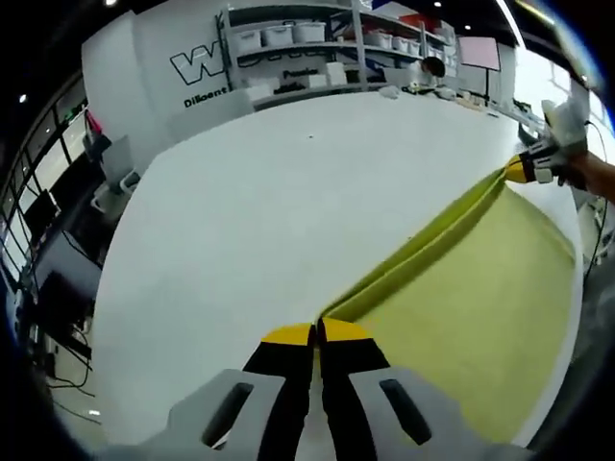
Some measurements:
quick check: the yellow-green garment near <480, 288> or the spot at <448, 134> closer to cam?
yellow-green garment near <480, 288>
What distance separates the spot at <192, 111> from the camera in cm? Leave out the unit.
74.2
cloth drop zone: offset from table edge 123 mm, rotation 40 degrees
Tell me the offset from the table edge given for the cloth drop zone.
123 mm
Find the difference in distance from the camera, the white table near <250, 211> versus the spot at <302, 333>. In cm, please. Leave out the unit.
15.5
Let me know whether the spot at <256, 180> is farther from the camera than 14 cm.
Yes
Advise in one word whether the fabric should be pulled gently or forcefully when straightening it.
Gently
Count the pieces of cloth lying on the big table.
One
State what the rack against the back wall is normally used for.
Storing things
